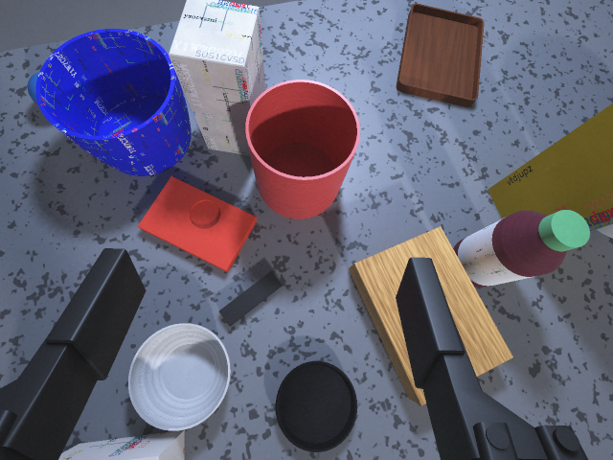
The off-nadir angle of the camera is 17°.
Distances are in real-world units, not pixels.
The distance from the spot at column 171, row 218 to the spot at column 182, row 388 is 6.7 in.
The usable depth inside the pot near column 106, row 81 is 3.3 in.
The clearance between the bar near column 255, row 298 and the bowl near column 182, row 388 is 0.7 in.
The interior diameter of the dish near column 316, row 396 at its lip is 2.9 in.
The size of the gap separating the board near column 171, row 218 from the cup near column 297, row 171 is 0.8 in.
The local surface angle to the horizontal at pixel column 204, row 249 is 0°.
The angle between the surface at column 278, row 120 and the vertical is 1°.
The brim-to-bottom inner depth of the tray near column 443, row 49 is 0.4 in.
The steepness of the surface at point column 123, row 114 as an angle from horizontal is 0°.
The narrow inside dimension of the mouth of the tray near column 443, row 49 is 3.9 in.
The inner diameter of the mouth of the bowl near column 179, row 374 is 3.3 in.
